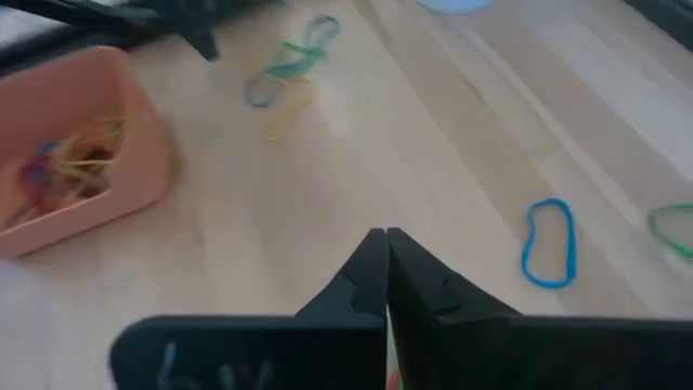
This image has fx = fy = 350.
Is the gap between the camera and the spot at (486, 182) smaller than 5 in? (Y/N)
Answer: N
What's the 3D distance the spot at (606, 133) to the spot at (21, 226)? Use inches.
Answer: 19.3 in
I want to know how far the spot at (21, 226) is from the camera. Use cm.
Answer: 27.6 cm
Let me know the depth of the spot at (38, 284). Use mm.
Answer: 308 mm
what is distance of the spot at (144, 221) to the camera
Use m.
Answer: 0.322 m
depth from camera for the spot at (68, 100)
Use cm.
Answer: 34.3 cm
